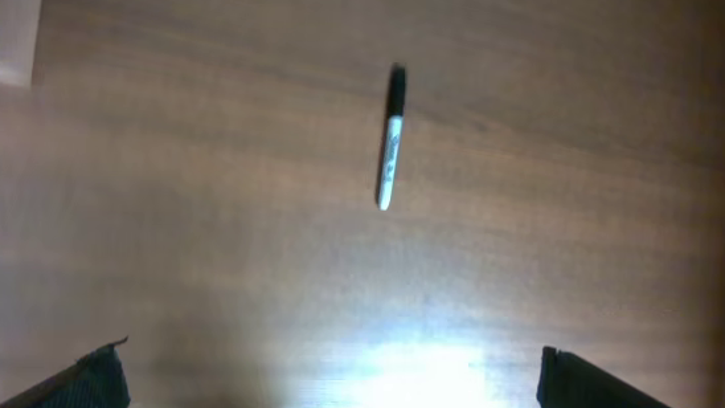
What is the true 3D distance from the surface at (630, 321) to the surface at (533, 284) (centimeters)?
~14 cm.

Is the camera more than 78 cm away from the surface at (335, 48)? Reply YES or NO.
NO.

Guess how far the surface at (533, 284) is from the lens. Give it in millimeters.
~469 mm.

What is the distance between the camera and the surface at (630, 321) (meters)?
~0.51 m.

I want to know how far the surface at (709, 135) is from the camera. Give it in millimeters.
~555 mm.

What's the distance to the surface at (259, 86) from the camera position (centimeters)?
~38 cm.

